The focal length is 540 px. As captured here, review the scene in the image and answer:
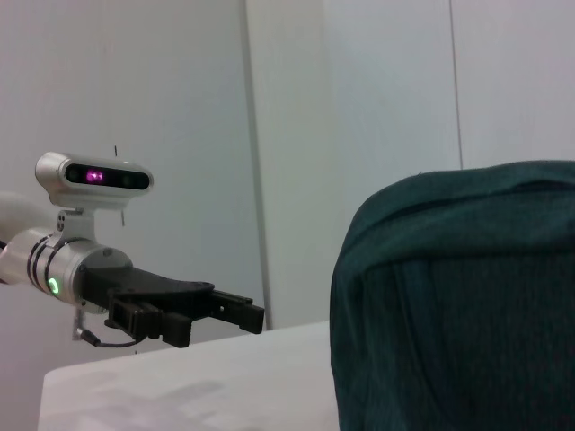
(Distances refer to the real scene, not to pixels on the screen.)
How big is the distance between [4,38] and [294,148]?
74.6 cm

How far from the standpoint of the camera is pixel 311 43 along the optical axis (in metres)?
1.082

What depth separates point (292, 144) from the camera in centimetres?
121.5

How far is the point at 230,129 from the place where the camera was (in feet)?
4.686

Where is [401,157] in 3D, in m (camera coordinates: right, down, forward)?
(0.171, -0.095, 0.864)

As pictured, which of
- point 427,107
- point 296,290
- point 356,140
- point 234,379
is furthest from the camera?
point 296,290

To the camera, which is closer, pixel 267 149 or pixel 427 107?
pixel 427 107

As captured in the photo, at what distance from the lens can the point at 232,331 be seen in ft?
4.881

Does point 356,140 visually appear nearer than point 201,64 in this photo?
Yes

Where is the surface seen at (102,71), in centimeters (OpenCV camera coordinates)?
(-47.3, -36.2, 136.1)

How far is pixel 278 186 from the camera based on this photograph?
1.314 metres

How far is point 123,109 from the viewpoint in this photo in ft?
4.525

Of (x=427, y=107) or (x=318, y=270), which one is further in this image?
(x=318, y=270)

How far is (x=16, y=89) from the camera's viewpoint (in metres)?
1.323

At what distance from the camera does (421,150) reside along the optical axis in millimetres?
818

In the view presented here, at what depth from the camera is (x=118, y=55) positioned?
1.366 m

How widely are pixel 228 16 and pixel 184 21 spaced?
0.369 feet

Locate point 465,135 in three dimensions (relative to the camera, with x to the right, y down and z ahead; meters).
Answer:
(0.231, -0.110, 0.735)

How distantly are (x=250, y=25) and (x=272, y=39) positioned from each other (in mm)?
140

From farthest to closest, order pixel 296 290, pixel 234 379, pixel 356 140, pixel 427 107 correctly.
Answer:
1. pixel 296 290
2. pixel 356 140
3. pixel 427 107
4. pixel 234 379

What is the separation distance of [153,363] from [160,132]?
2.653 ft

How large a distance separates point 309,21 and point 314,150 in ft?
0.831

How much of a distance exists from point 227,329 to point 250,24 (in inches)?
31.45
